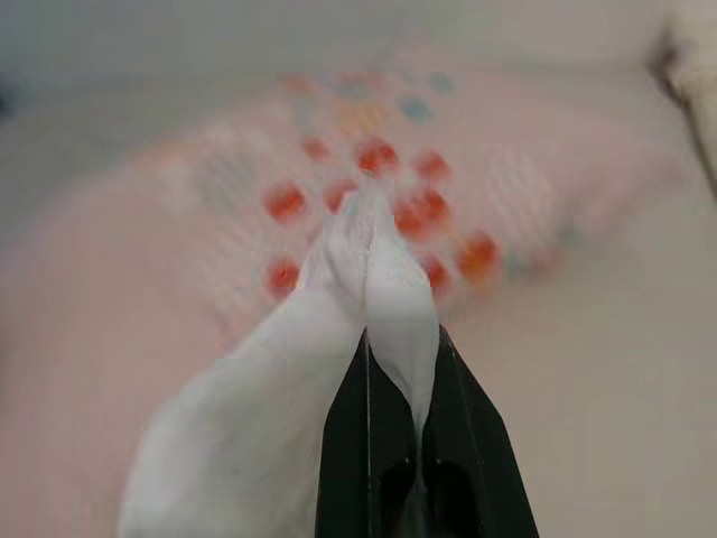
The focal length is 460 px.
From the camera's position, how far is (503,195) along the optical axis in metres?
0.338

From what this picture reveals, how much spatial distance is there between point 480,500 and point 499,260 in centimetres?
29.0

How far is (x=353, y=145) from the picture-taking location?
34.9 cm

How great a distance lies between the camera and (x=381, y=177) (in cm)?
33.0

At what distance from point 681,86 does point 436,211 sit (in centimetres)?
62.6

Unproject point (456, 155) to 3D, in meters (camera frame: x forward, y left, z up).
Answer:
(0.347, -0.075, 0.081)

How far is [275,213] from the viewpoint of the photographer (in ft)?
1.014

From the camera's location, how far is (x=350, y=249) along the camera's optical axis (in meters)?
0.114

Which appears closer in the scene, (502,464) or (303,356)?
(502,464)

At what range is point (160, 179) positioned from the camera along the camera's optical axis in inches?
13.42

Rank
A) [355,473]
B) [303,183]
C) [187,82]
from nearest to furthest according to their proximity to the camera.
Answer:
[355,473] → [303,183] → [187,82]

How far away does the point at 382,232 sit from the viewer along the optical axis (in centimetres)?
11.2

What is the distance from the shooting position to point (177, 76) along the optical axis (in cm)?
85.1

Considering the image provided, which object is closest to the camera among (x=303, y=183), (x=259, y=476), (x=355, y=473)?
(x=355, y=473)

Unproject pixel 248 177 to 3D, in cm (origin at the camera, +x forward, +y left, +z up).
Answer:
(33.1, 8.0, 6.1)

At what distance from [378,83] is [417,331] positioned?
14.68 inches

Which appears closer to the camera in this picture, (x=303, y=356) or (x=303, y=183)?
(x=303, y=356)

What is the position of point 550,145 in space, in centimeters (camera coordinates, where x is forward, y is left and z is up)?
(36.4, -15.4, 9.3)

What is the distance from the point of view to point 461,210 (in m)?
0.326

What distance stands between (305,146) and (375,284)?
279 mm

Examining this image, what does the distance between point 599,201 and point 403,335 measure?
13.97 inches

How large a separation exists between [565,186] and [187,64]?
0.728m

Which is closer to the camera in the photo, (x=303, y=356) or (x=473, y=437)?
(x=473, y=437)
